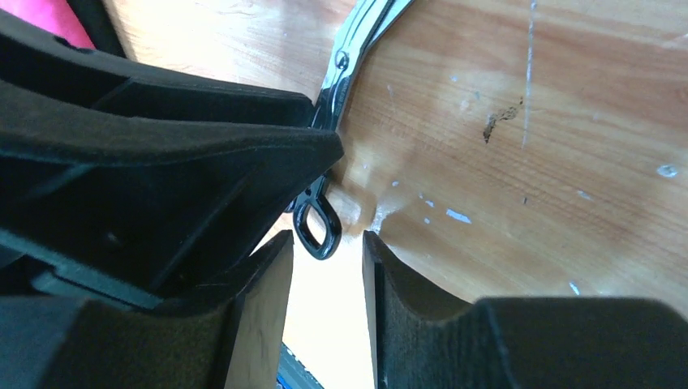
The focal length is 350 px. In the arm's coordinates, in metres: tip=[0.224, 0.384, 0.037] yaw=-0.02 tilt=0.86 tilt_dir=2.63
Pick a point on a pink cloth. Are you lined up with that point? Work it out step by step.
Pink cloth: at (46, 16)
Where the gripper would land if lowered straight down: (353, 223)
Gap right in the image ≈ -0.254 m
Gap up in the image ≈ 0.082 m
Image right, in the arm's axes = (cos(yaw), sin(yaw)) = (cos(-0.02), sin(-0.02)) = (1.000, -0.020)
Image up, in the arm's axes = (-sin(yaw), cos(yaw)) = (0.020, 1.000)
Move = gap right · image right + gap up · image up = -0.254 · (1.000, -0.020) + 0.082 · (0.020, 1.000) = (-0.252, 0.087) m
Goal = tip + move = (0.224, 0.384) + (-0.252, 0.087) = (-0.028, 0.471) m
Length of the move = √((-0.252)² + 0.087²) = 0.267 m
Lined up (within 0.02 m)? 0.267 ≥ 0.02, so no
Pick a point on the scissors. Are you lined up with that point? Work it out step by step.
Scissors: at (373, 15)
Where the gripper would land if lowered straight down: (353, 223)
Gap right in the image ≈ 0.014 m
Gap up in the image ≈ 0.085 m
Image right, in the arm's axes = (cos(yaw), sin(yaw)) = (cos(-0.02), sin(-0.02)) = (1.000, -0.020)
Image up, in the arm's axes = (-sin(yaw), cos(yaw)) = (0.020, 1.000)
Move = gap right · image right + gap up · image up = 0.014 · (1.000, -0.020) + 0.085 · (0.020, 1.000) = (0.016, 0.085) m
Goal = tip + move = (0.224, 0.384) + (0.016, 0.085) = (0.240, 0.469) m
Length of the move = √(0.016² + 0.085²) = 0.086 m
Lined up (within 0.02 m)? 0.086 ≥ 0.02, so no
